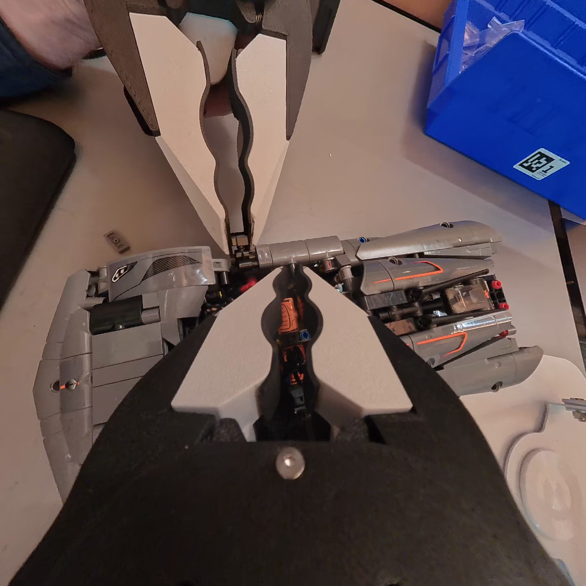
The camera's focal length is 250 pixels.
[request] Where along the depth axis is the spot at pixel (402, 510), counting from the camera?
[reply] 4.3 centimetres.
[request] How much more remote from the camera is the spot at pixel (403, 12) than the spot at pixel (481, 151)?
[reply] 7.0 centimetres.
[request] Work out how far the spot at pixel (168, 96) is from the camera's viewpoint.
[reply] 10.7 centimetres.
